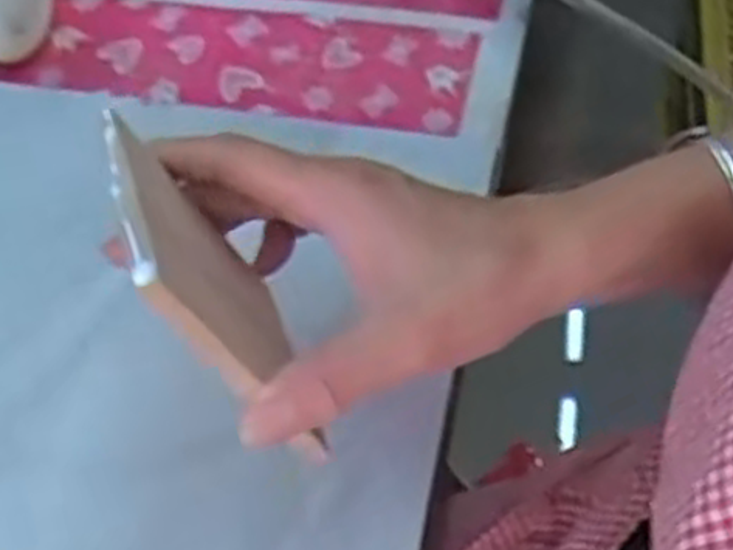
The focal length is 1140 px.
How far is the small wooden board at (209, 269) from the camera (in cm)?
37.6
